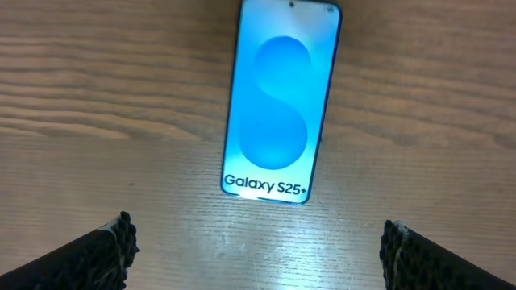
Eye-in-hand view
Operator: Relative to the hand, does the phone near (287, 36) fall on the left or right? Answer in JSON.
Robot: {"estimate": "right"}
Operator: In the picture from the camera on the wrist, what's the up/down difference between the phone near (287, 36) and the gripper's direction line? (Unit: inches) Answer in JSON. Positive means down.
Robot: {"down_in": -2.3}
Operator: how far do I still have to push forward to be even with the phone near (287, 36)
(Unit: inches) Answer in JSON.
Robot: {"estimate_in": 5.4}
